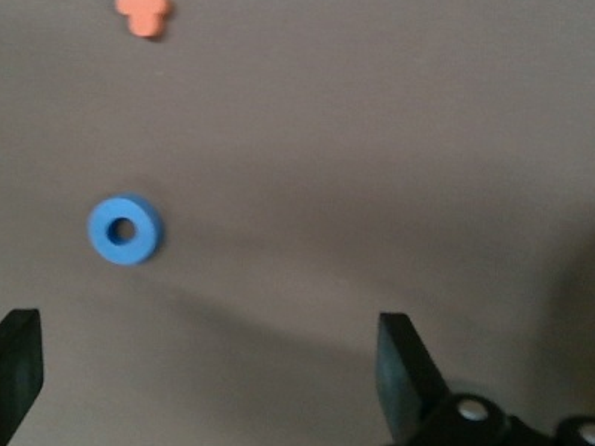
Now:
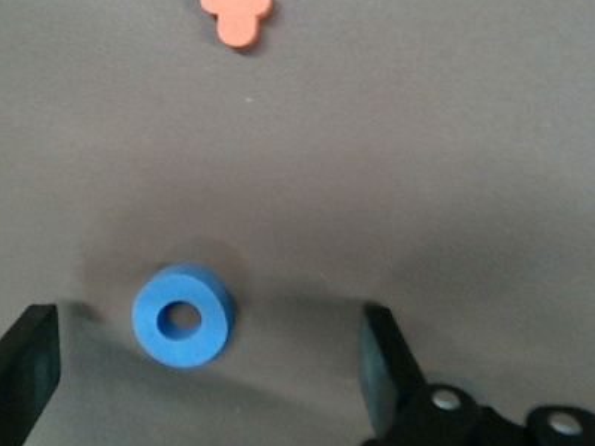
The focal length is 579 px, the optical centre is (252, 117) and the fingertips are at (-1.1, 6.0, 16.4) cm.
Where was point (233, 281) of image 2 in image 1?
[161, 203]
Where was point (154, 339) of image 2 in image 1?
[103, 244]
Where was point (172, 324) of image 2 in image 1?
[117, 233]
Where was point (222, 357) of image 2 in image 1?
[156, 256]
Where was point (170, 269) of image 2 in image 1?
[114, 196]
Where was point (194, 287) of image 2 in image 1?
[132, 208]
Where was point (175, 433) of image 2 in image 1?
[126, 313]
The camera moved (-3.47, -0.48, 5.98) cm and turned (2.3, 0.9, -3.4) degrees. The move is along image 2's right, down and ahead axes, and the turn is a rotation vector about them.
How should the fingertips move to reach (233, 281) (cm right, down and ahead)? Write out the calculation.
In image 1: (161, 203)
Lens distortion: small
Without the rotation = (161, 203) rotated by (-2.3, -0.9, 3.4) degrees = (145, 221)
Disparity in x = 145 - 233 = -88 px
Pixels from centre = 145 - 252 = -107 px
Depth = (focal length × move right - pixels from centre × move ahead) / disparity = (579 × (-3.47) - (-107) × 5.98) / (-88) = (-2009.13 - (-639.86)) / (-88) = -1369.27 / (-88) = 15.6 cm
Right of the camera = (x - centre x) × depth / focal length = (233 - 252) × 15.6 / 579 = -0.5 cm
Down from the camera = (y - centre y) × depth / focal length = (281 - 117) × 15.6 / 579 = 4.4 cm
From the fingertips = (right, down, depth) - fingertips = (-0.5, 4.4, 15.6) - (-1.1, 6.0, 16.4) = (0.6, -1.6, -0.8) cm
If I closed now, would that point be between the fingertips? maybe
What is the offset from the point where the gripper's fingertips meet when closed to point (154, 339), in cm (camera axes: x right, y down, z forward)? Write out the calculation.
In image 1: (103, 244)
Lens distortion: small
Without the rotation = (103, 244) rotated by (-2.3, -0.9, 3.4) degrees = (84, 260)
Disparity in y = 260 - 339 = -79 px
Pixels from centre = 260 - 117 = 143 px
Depth = (focal length × move down - pixels from centre × move ahead) / disparity = (579 × (-0.48) - 143 × 5.98) / (-79) = (-277.92 - 855.14) / (-79) = -1133.06 / (-79) = 14.3 cm
Right of the camera = (x - centre x) × depth / focal length = (154 - 252) × 14.3 / 579 = -2.4 cm
Down from the camera = (y - centre y) × depth / focal length = (339 - 117) × 14.3 / 579 = 5.5 cm
From the fingertips = (right, down, depth) - fingertips = (-2.4, 5.5, 14.3) - (-1.1, 6.0, 16.4) = (-1.3, -0.5, -2.1) cm
If I closed now, would that point be between the fingertips? yes
